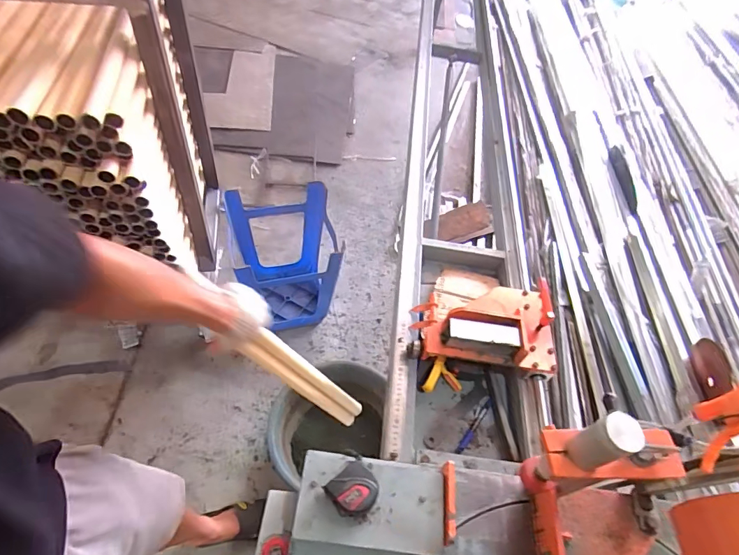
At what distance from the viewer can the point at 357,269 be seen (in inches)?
69.74

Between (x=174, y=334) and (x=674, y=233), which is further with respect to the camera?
(x=674, y=233)

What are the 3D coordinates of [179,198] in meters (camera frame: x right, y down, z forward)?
(-0.453, -0.188, 1.023)

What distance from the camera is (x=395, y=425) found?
2.469 feet

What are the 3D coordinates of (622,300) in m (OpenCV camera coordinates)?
(0.946, 0.085, 1.611)

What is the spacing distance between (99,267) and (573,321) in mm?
1569

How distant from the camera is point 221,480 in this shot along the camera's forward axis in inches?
49.05

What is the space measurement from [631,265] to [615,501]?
132.4 cm

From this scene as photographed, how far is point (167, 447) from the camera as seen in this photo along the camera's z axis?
1.29 m

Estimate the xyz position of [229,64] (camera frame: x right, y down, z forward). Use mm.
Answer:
(-806, -1224, 2477)

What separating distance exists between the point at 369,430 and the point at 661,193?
1.72 metres

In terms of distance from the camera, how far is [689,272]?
66.64 inches

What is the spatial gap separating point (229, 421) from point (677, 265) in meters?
1.77

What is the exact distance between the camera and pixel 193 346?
1.43 m

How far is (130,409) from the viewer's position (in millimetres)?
1340

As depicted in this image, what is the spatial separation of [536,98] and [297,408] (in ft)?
7.09

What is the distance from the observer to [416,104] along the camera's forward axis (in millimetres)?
1272

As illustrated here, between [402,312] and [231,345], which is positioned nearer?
[231,345]

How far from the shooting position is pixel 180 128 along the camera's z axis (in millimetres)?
932

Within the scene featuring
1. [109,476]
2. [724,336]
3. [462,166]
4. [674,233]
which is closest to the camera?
[109,476]

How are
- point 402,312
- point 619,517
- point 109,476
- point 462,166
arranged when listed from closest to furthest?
point 109,476
point 619,517
point 402,312
point 462,166

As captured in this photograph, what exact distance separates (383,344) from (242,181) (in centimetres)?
98.4
